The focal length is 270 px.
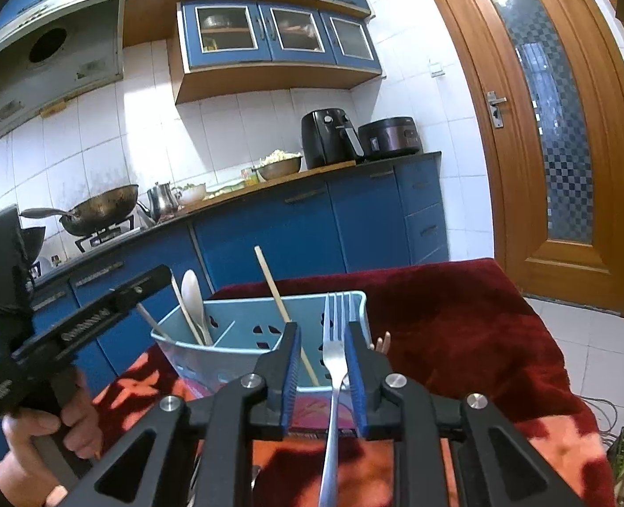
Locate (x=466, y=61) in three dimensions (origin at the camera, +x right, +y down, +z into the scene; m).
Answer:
(0.725, -0.928, 0.888)

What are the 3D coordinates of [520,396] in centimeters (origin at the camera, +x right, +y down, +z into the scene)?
(17.3, 11.8, 15.1)

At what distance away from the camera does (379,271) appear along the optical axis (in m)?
0.474

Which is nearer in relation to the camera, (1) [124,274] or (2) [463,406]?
(2) [463,406]

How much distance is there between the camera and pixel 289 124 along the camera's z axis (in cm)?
133.6

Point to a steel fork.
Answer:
[334,379]

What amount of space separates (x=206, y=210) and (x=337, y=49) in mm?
1085

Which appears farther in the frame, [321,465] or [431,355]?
[431,355]

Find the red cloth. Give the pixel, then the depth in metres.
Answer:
(451, 330), 0.258 metres

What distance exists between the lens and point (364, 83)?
1.420 metres

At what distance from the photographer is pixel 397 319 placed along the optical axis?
31.8 cm

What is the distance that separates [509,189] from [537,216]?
7.60 inches

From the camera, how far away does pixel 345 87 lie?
1465 mm

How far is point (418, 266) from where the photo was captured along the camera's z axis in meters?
0.446

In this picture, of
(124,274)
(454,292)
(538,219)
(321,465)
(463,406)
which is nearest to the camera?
(463,406)

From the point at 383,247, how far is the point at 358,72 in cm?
97.1

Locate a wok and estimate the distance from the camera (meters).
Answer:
(99, 211), 0.620 meters

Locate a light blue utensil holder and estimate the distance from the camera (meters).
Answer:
(241, 330), 0.244 meters

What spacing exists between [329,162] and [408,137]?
1.472 feet

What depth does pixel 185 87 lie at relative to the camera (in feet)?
2.865

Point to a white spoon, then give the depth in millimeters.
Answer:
(194, 304), 243 millimeters

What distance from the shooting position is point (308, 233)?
2.872ft
